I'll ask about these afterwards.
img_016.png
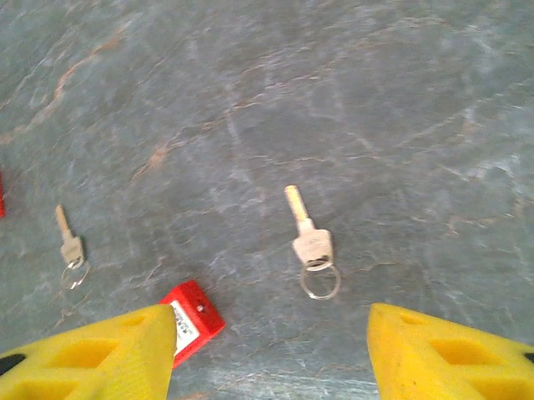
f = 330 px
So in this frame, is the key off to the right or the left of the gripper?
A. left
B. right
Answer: A.
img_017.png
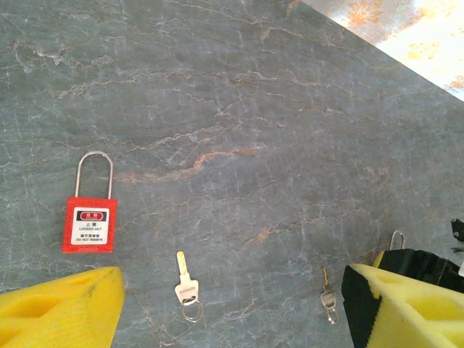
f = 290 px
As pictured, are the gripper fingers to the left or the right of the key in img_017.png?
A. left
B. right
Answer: A.
